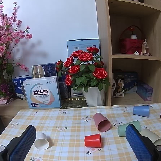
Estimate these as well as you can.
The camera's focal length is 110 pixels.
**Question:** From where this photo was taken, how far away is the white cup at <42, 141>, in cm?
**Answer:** 44 centimetres.

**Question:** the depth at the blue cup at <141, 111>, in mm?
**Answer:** 583 millimetres or so.

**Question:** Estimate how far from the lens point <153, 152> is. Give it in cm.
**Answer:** The camera is 6 centimetres from point <153, 152>.

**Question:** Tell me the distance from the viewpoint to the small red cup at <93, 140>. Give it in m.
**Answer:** The camera is 0.40 metres from the small red cup at <93, 140>.

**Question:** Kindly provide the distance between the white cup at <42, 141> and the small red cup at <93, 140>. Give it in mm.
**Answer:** About 238 millimetres.

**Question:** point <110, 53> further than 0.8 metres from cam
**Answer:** Nope

